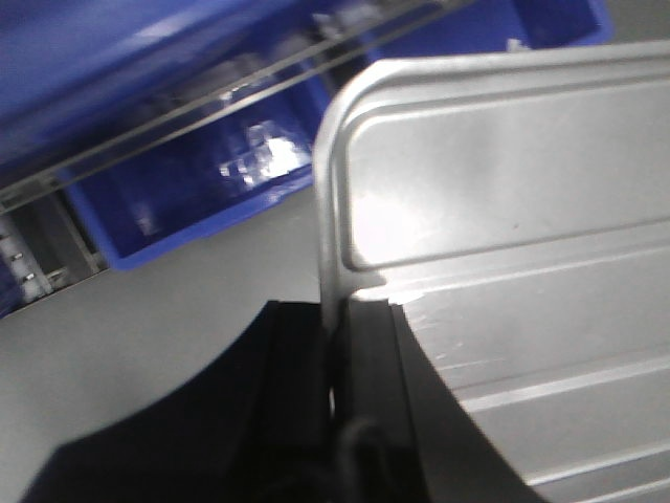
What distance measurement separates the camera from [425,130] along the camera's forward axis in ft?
0.46

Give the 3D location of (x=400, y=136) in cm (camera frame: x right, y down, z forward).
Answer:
(2.1, -2.4, 13.8)

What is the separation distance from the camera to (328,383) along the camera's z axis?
9.1 centimetres

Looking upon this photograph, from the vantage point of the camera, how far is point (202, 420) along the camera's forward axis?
0.232 ft

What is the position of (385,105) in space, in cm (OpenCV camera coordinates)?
(1.6, -3.2, 13.4)

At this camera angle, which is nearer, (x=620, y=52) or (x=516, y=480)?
(x=516, y=480)

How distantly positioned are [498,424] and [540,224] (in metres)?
0.07

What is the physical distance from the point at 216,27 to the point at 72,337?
101.9cm

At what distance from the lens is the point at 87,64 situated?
0.15 meters

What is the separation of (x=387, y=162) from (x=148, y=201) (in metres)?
0.83

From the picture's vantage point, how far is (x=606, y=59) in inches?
5.62

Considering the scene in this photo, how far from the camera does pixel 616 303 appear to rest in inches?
6.81

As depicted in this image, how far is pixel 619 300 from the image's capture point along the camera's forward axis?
0.567 feet

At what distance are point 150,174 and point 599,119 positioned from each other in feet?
2.69

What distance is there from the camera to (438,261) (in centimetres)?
14.8

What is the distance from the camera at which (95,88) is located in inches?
6.17

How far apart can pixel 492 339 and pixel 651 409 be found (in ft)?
0.25

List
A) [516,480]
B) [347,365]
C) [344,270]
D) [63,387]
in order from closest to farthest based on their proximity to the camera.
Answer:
[516,480]
[347,365]
[344,270]
[63,387]

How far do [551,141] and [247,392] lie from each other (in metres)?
0.12

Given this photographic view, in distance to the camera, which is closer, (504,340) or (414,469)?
(414,469)

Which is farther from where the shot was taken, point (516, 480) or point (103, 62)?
point (103, 62)

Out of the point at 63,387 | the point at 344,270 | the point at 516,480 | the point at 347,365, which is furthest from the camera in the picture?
the point at 63,387

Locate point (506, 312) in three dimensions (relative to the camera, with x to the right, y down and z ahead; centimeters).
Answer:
(5.7, 2.6, 16.1)
